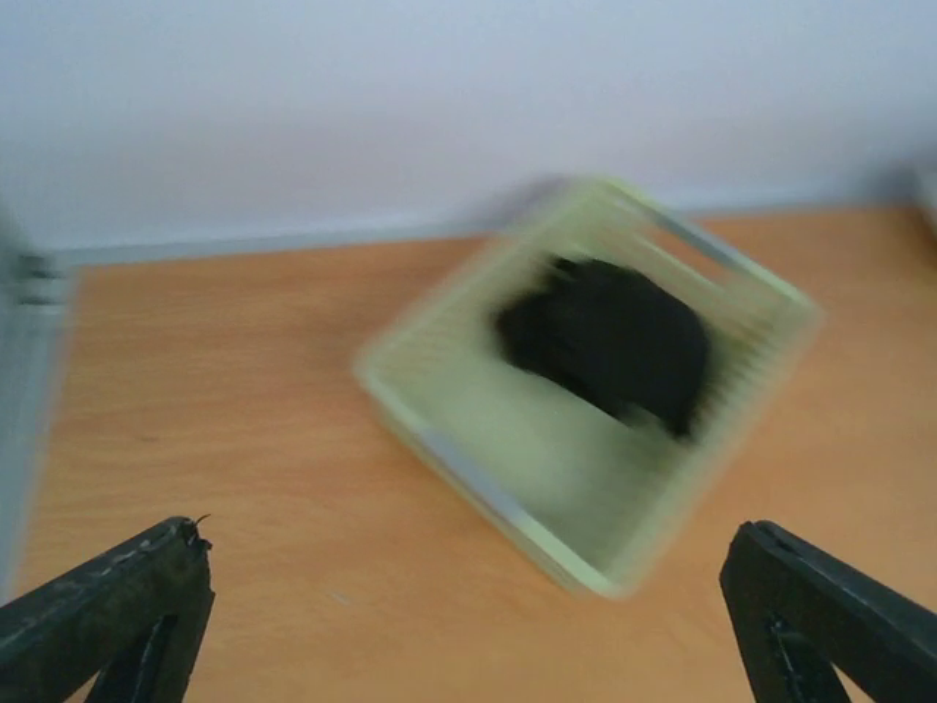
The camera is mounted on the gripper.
### How far sideways must you move the gripper to be aligned with the basket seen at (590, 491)?
0.088 m to the right.

### Along the tool's pointing axis, how far past the tip is the basket?
0.263 m.

